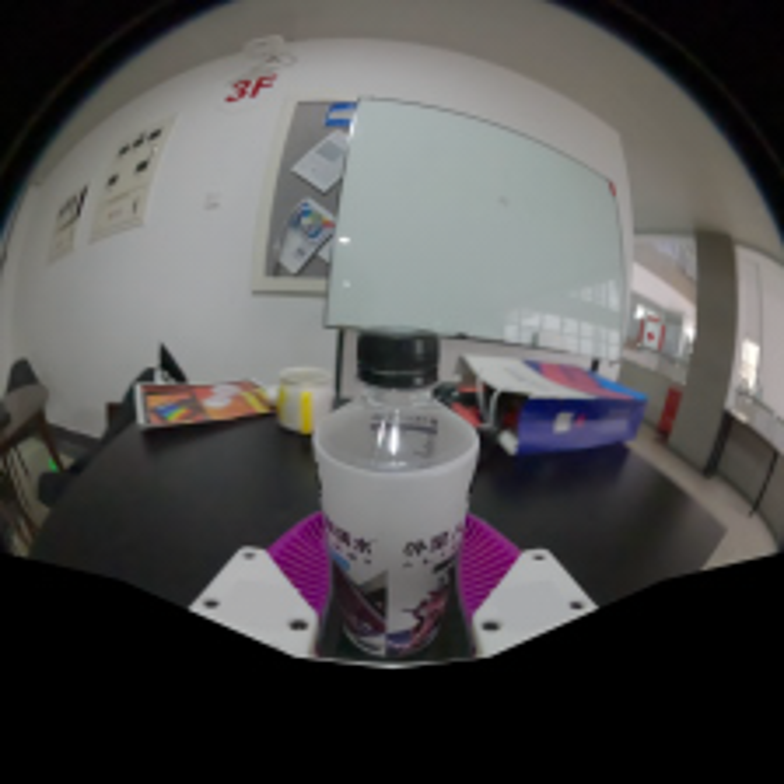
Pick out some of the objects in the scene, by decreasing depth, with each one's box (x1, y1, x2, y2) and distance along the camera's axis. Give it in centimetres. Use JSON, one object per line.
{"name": "gray bulletin board", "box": [252, 94, 357, 294], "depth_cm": 111.8}
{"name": "glass whiteboard", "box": [326, 98, 626, 360], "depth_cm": 85.1}
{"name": "blue cardboard box", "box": [462, 357, 648, 455], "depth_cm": 47.8}
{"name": "colorful magazine", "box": [136, 382, 273, 427], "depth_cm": 44.9}
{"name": "white and yellow mug", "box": [276, 368, 332, 434], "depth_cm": 43.9}
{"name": "clear bottle with black cap", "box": [315, 329, 480, 658], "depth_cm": 8.9}

